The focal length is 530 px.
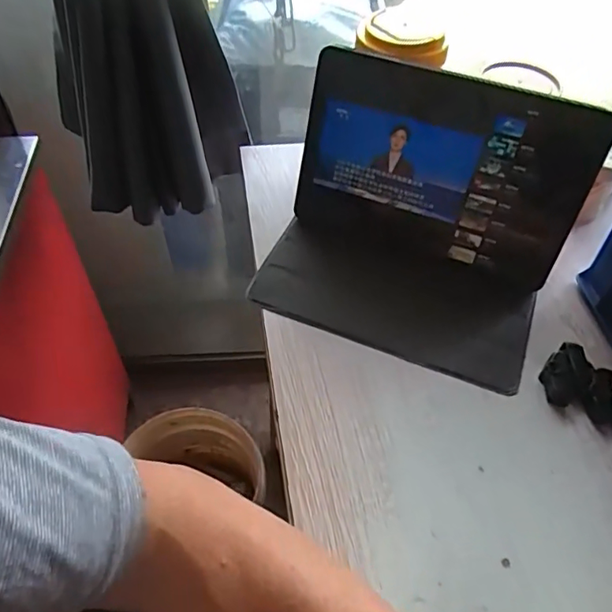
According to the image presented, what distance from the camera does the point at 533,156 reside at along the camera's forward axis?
457 millimetres

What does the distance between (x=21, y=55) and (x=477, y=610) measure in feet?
3.13

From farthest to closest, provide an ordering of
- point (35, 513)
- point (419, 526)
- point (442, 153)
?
1. point (442, 153)
2. point (419, 526)
3. point (35, 513)

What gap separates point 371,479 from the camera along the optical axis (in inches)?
15.48

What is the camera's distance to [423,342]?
47.3cm

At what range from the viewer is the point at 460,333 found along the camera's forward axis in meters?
0.48

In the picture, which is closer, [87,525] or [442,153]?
[87,525]

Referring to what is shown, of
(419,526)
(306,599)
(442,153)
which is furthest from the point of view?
(442,153)

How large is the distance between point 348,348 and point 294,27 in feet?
2.48

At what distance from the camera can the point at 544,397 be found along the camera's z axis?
1.447 feet

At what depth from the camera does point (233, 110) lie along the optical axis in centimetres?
63.9

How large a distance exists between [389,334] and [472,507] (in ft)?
0.53

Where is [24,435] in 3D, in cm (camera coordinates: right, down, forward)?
(-13.9, 6.4, 26.2)

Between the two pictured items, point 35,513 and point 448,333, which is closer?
point 35,513

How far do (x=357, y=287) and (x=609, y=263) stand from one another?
227 mm

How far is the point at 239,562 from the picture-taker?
273 mm

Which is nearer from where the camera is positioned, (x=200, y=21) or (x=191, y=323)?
(x=200, y=21)

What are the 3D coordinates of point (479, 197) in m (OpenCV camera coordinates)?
(0.158, -0.099, 0.485)

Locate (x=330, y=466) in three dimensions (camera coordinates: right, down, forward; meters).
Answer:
(0.018, 0.121, 0.400)

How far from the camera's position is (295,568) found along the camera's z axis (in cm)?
27.9

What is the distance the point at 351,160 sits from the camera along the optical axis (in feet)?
1.67

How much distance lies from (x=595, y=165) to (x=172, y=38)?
36.6 cm

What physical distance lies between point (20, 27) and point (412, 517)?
2.849ft
